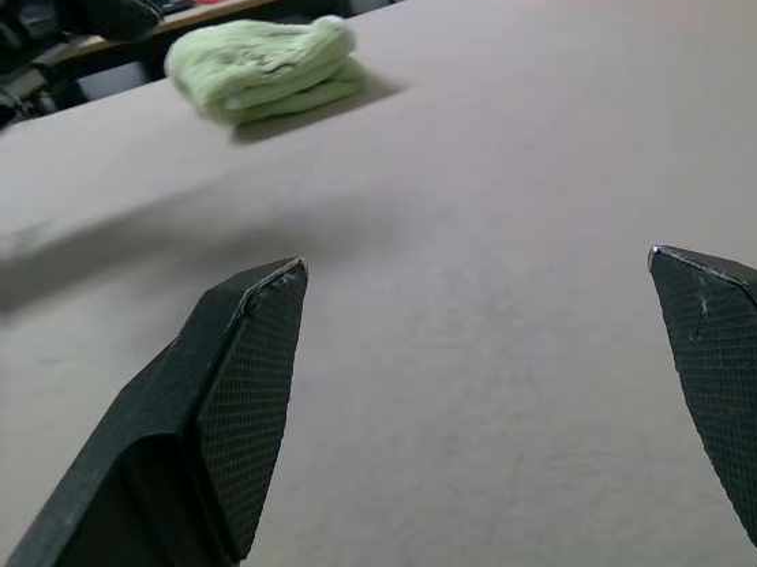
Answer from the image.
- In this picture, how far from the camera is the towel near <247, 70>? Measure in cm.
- 43 cm.
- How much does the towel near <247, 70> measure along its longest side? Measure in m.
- 0.16 m.
